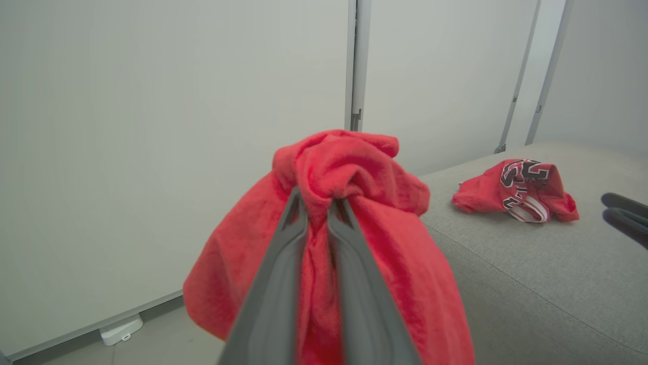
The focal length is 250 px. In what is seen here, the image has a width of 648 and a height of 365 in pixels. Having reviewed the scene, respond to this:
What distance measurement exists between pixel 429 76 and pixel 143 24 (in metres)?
0.867

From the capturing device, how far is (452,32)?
0.889 meters

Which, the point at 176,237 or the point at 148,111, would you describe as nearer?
the point at 148,111

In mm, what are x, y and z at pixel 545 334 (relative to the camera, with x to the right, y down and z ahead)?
(304, 220, 322)

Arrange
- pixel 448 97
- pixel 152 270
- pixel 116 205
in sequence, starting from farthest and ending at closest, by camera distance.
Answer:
pixel 448 97 > pixel 152 270 > pixel 116 205

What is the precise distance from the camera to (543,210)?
428 millimetres

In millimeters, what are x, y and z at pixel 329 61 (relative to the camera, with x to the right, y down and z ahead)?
(14, -313, 680)

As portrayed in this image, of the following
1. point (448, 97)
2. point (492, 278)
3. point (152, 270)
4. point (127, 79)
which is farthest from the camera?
point (448, 97)

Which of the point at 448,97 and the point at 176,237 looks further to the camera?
the point at 448,97

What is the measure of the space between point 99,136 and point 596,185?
43.72 inches

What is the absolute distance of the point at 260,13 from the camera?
0.548m

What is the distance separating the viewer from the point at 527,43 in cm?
119.3

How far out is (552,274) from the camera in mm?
355

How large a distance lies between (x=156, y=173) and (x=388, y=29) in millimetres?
746

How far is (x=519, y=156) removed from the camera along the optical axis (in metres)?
0.778

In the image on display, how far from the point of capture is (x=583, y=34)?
100.9cm

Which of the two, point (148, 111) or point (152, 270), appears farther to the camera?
point (152, 270)

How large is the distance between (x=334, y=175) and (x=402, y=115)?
2.915 ft

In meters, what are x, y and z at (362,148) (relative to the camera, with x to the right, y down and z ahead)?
(0.016, -0.011, 0.104)

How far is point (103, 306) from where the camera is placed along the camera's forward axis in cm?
57.3

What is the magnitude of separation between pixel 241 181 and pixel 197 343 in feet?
1.387

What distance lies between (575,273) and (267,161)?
651mm

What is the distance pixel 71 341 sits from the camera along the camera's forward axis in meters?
0.591
